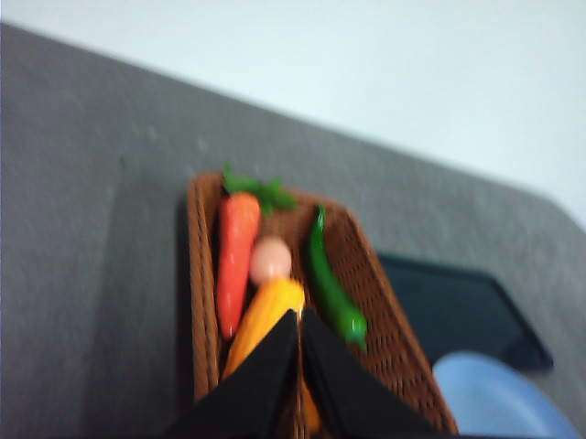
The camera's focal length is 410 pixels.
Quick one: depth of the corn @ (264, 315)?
roughly 33 centimetres
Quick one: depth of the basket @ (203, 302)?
roughly 31 centimetres
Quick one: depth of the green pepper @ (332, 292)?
roughly 42 centimetres
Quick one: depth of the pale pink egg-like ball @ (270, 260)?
roughly 39 centimetres
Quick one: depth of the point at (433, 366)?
roughly 45 centimetres
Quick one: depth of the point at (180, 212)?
roughly 46 centimetres
